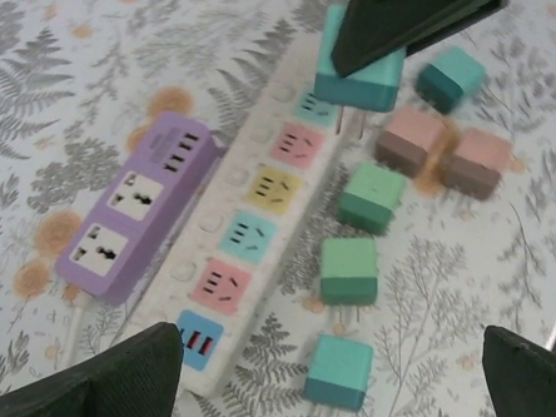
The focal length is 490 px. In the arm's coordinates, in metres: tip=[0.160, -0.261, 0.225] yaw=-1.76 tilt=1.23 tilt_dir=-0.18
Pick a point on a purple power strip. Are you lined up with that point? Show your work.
Purple power strip: pixel (109, 253)
Spot straight below the gripper: (344, 400)
Gap right in the picture ≈ -0.173 m
Gap up in the picture ≈ 0.104 m
Picture right, in the arm's axes = (cos(yaw), sin(yaw)) = (cos(-1.76), sin(-1.76)) = (-0.188, -0.982)
Picture up, in the arm's axes = (-sin(yaw), cos(yaw)) = (0.982, -0.188)
Move = gap right × picture right + gap up × picture up = -0.173 × (-0.188, -0.982) + 0.104 × (0.982, -0.188) = (0.135, 0.150) m
Target = tip + move = (0.160, -0.261) + (0.135, 0.150) = (0.295, -0.111) m
Distance to move = √(0.135² + 0.150²) = 0.202 m
Lined up (within 0.02 m)? 0.202 ≥ 0.02, so no
